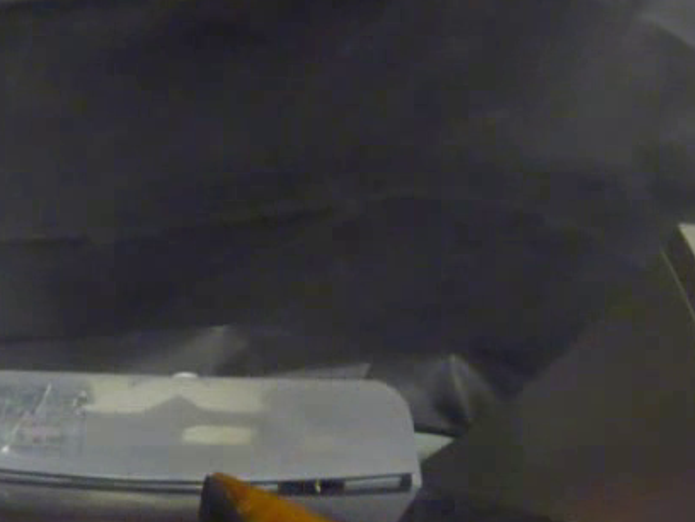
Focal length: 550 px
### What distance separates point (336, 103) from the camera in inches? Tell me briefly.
About 20.6 inches from the camera.

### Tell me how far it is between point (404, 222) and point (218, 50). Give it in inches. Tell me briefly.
About 14.9 inches, straight-line.

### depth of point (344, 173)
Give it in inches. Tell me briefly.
Point (344, 173) sits about 24.3 inches away.

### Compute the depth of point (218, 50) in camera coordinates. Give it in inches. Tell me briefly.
Approximately 16.8 inches.

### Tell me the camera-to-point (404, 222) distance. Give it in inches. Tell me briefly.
Roughly 28.8 inches from the viewpoint.

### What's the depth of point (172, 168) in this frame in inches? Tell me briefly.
About 21.0 inches from the camera.

